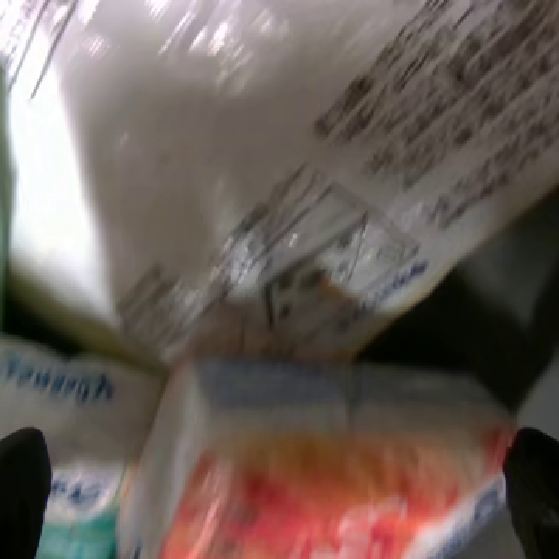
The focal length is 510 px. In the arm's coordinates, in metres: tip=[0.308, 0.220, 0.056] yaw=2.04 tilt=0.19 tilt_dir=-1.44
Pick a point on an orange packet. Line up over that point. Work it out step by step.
Orange packet: pixel (333, 457)
Going straight down, the gripper lands at: (267, 458)
Gap right in the image ≈ 0.013 m
Gap up in the image ≈ 0.009 m
Image right, in the arm's axes = (cos(yaw), sin(yaw)) = (cos(2.04), sin(2.04)) = (-0.452, 0.892)
Image up, in the arm's axes = (-sin(yaw), cos(yaw)) = (-0.892, -0.452)
Move = gap right × image right + gap up × image up = 0.013 × (-0.452, 0.892) + 0.009 × (-0.892, -0.452) = (-0.014, 0.008) m
Target = tip + move = (0.308, 0.220) + (-0.014, 0.008) = (0.294, 0.228) m
Length of the move = √((-0.014)² + 0.008²) = 0.016 m
Lined up before moving (within 0.02 m)? 0.016 < 0.02, so yes
